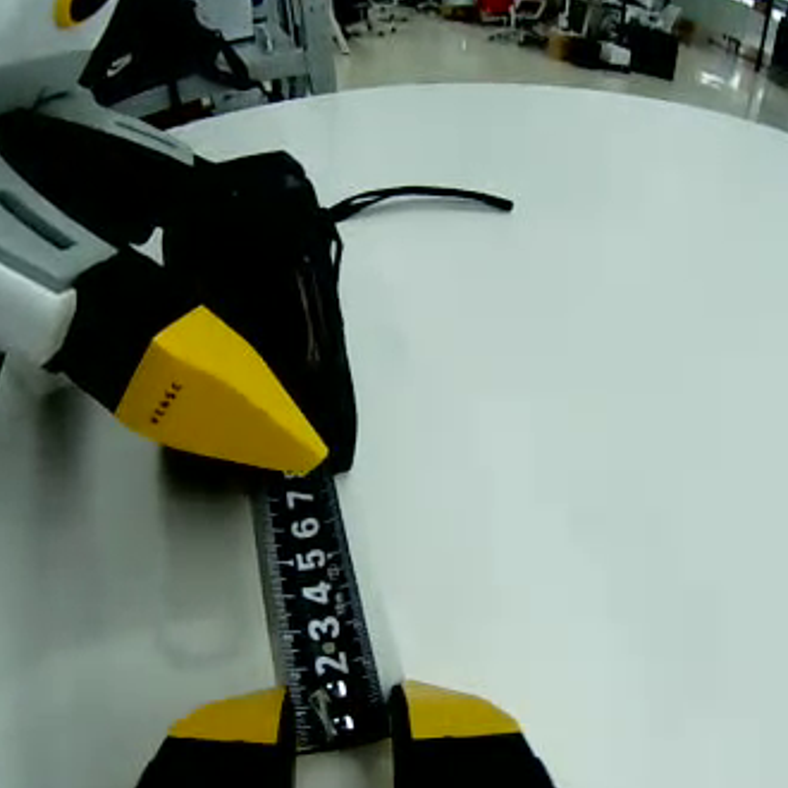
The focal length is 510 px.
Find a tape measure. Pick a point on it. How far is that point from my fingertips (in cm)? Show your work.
Where the fingertips would meet: at (363, 680), depth ≈ 12.5 cm
Tape measure: at (321, 641), depth ≈ 12.2 cm
Ahead = object depth - fingertip depth = 12.2 - 12.5 = -0.3 cm
Right of the fingertips ≈ -1.1 cm
Down from the fingertips ≈ -1.3 cm
Distance = √(ahead² + right² + down²) = √((-0.3)² + (-1.1)² + (-1.3)²) = 1.7 cm
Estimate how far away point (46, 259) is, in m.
0.089
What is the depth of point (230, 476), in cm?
17.0
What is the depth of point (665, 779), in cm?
10.1
